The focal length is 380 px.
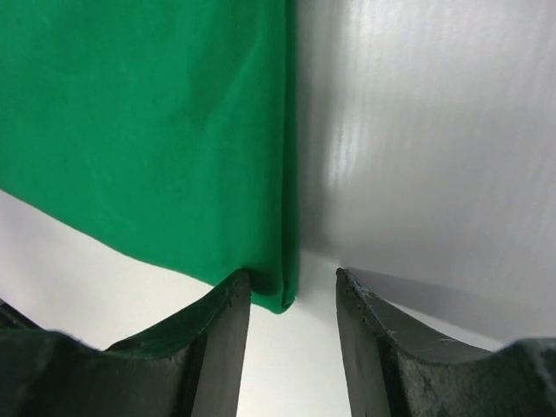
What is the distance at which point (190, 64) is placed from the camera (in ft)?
0.422

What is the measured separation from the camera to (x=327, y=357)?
17.8 centimetres

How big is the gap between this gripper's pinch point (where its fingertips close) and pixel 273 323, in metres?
0.051

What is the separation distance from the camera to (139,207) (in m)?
0.181

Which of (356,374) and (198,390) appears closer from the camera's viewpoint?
(198,390)

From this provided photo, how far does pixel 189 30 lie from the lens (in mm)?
124

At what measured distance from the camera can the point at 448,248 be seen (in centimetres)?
12.0

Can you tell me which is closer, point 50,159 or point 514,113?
point 514,113

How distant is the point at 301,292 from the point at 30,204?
8.10 inches

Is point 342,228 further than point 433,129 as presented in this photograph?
Yes

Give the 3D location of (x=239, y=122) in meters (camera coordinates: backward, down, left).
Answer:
(-0.127, -0.028, 0.013)

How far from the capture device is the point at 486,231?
0.110 meters

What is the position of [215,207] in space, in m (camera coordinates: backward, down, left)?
(-0.150, 0.000, 0.024)

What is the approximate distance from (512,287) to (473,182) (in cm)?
3.7

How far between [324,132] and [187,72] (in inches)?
2.01

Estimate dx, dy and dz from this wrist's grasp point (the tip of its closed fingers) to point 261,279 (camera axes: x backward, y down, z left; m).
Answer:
(-0.005, 0.000, 0.012)

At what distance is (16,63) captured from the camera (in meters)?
0.190

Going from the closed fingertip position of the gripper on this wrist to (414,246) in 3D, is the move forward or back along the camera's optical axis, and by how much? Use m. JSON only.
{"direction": "back", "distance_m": 0.022}

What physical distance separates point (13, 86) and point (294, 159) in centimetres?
16.3

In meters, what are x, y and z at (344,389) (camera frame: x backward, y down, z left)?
(-0.182, 0.089, -0.033)

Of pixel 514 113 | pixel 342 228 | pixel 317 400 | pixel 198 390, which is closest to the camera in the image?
pixel 198 390

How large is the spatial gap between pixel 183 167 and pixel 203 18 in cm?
5.5

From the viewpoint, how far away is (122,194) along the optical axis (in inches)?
7.27

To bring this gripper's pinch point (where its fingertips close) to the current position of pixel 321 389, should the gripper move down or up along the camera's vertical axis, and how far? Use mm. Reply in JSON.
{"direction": "down", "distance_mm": 65}

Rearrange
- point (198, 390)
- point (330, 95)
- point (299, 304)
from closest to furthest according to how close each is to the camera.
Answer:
point (198, 390) < point (330, 95) < point (299, 304)

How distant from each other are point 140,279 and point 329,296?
0.139m

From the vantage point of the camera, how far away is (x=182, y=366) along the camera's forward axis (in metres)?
0.061
